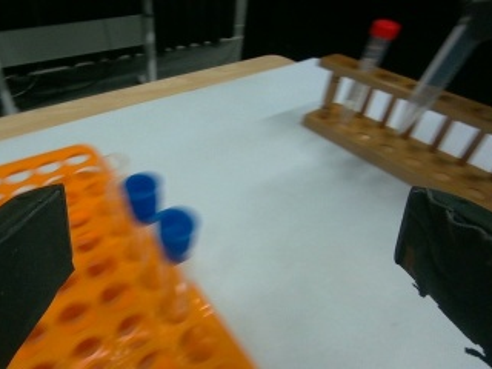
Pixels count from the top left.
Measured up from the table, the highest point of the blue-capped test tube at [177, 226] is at 5 inches.
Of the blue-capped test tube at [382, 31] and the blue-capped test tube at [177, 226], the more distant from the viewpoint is the blue-capped test tube at [382, 31].
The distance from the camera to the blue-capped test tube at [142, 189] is 6 inches.
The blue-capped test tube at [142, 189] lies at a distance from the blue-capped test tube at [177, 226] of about 1 inch.
